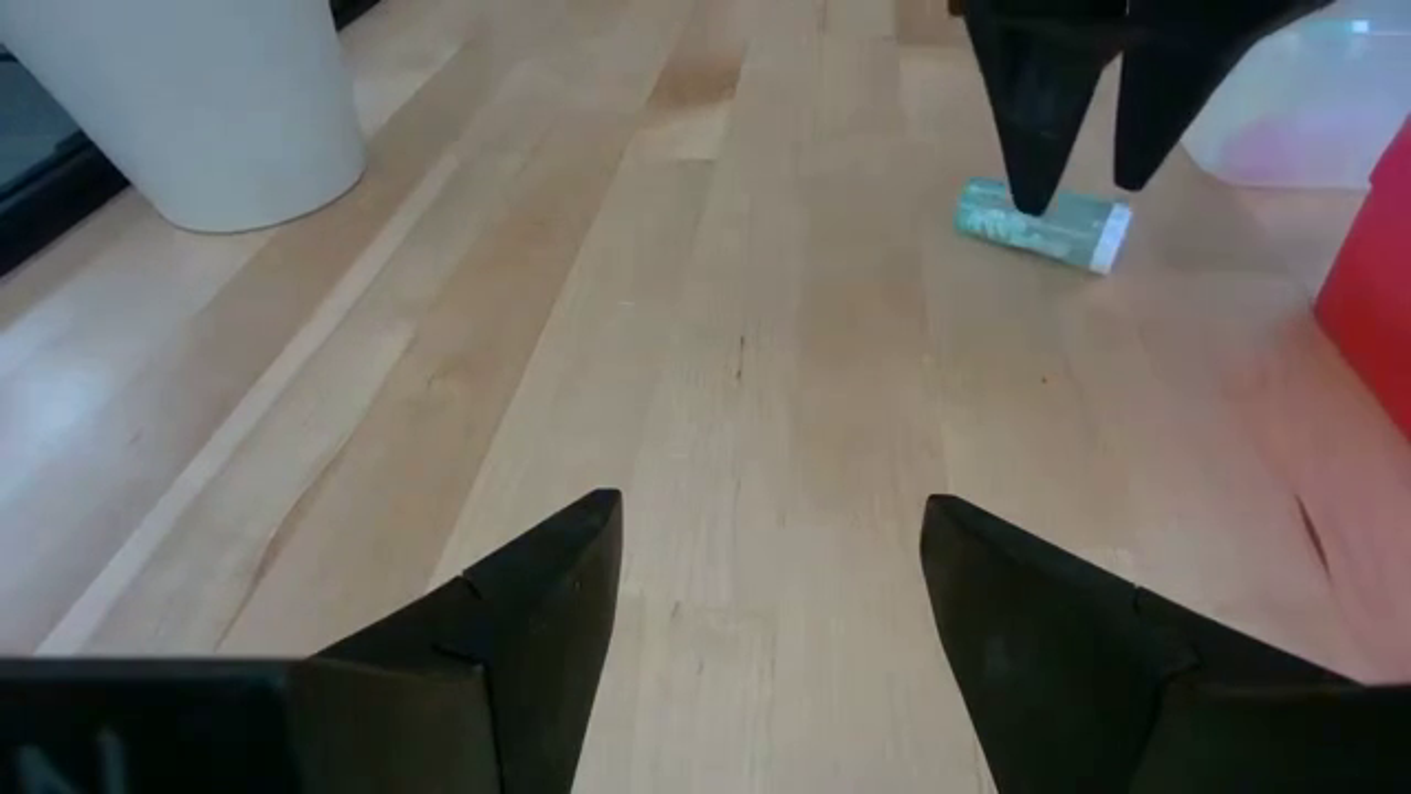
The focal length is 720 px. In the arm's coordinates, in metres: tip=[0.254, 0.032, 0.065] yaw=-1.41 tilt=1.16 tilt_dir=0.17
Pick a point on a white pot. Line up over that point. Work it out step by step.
White pot: at (203, 87)
Going straight down, the gripper lands at: (763, 735)
Gap right in the picture: about -0.208 m
Gap up in the picture: about 0.215 m
Picture right, in the arm's axes = (cos(yaw), sin(yaw)) = (cos(-1.41), sin(-1.41)) = (0.160, -0.987)
Picture up, in the arm's axes = (-sin(yaw), cos(yaw)) = (0.987, 0.160)
Move = gap right * picture right + gap up * picture up = -0.208 * (0.160, -0.987) + 0.215 * (0.987, 0.160) = (0.179, 0.240) m
Goal = tip + move = (0.254, 0.032) + (0.179, 0.240) = (0.433, 0.272) m
Length of the move = sqrt(0.179^2 + 0.240^2) = 0.299 m
Lined up before moving (within 0.02 m)? 0.299 >= 0.02, so no
